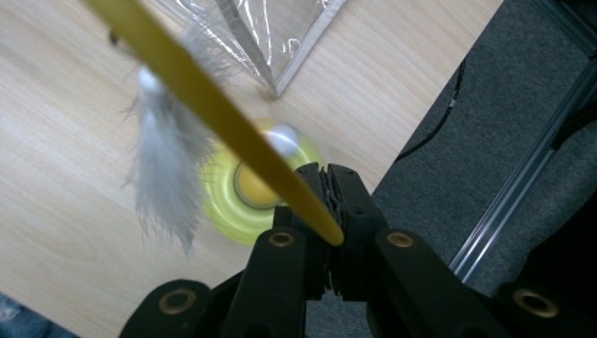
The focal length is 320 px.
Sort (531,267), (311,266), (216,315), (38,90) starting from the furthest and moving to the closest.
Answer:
(531,267), (38,90), (311,266), (216,315)

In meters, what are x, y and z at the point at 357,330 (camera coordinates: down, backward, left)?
(0.530, -1.029, -0.194)

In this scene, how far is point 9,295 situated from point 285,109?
0.273m

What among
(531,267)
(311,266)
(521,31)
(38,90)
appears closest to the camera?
(311,266)

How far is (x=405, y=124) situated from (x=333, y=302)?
860 millimetres

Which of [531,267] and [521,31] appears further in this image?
[521,31]

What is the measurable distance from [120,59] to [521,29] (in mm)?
1256

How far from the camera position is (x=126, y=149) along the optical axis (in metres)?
0.262

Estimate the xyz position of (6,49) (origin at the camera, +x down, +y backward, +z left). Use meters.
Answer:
(-0.094, -0.246, 0.231)

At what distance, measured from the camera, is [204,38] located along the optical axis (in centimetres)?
26.8

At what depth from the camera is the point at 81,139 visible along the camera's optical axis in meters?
0.256

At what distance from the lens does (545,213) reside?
1.083m

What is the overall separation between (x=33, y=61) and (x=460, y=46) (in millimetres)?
379

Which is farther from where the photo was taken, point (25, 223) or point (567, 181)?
point (567, 181)

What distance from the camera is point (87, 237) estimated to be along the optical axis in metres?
0.258

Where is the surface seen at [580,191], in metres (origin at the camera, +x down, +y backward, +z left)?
(0.079, -1.107, -0.992)

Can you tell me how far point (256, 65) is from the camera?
27.3 centimetres

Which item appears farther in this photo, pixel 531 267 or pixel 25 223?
pixel 531 267

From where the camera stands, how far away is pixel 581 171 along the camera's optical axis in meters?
1.107

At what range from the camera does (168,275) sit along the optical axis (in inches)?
10.59

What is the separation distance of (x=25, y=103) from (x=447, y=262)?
1.122 metres

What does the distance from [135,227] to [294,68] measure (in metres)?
0.194

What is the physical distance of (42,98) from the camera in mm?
251
